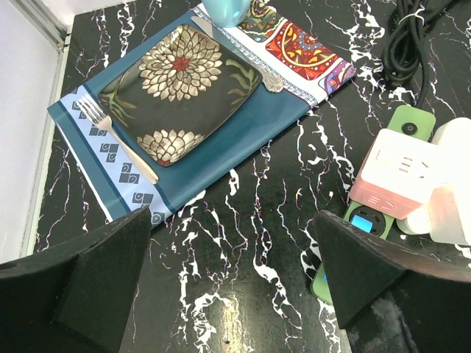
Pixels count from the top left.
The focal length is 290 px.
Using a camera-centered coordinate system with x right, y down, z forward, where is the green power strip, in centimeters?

(20.7, -6.8, 33.4)

